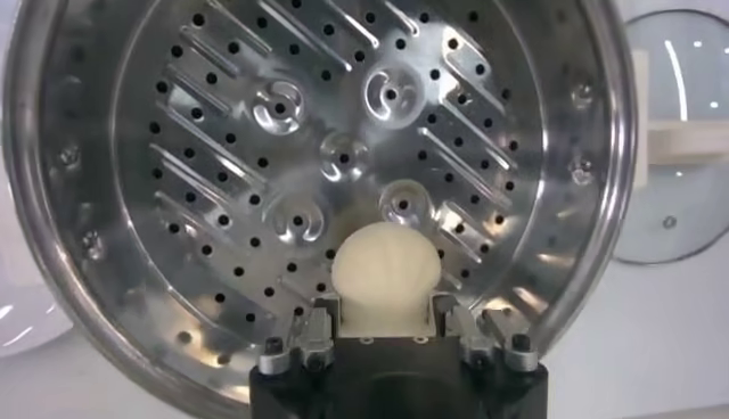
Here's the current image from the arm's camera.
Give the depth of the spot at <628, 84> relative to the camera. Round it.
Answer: 19 cm
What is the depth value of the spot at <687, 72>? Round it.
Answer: 41 cm
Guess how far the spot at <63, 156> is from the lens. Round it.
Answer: 19 cm
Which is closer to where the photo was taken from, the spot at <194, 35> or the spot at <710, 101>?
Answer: the spot at <194, 35>
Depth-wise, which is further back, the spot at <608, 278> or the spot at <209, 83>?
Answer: the spot at <608, 278>
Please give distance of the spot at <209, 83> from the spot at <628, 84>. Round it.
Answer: 23 cm
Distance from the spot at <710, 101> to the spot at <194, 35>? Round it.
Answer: 51 cm
